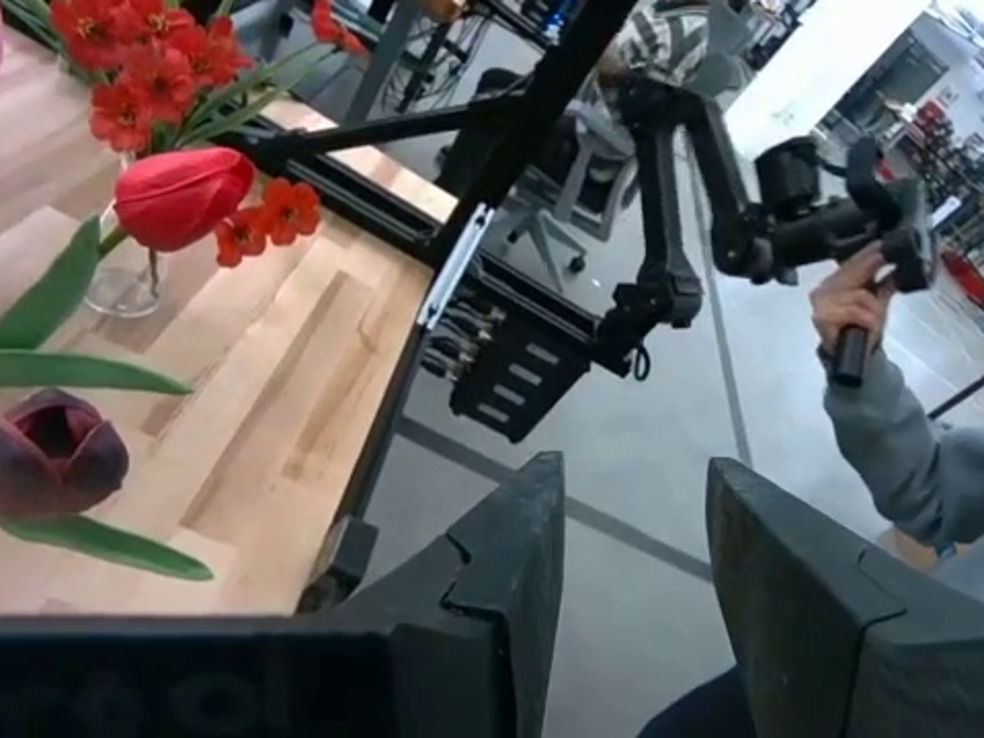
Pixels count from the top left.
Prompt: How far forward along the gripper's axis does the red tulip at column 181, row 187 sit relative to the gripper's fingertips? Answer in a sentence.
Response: The approach-axis offset between the TCP and the red tulip at column 181, row 187 is 13.8 cm.

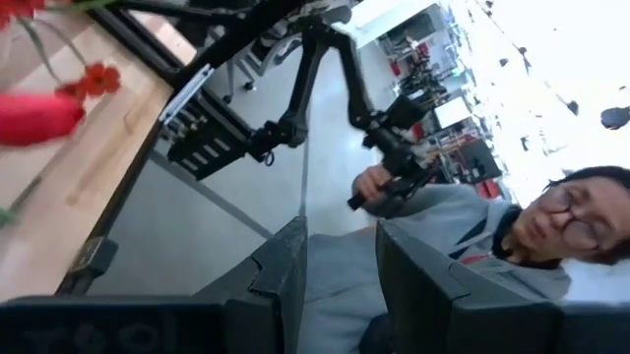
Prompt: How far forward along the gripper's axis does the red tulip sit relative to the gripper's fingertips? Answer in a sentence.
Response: The approach-axis offset between the TCP and the red tulip is 8.2 cm.

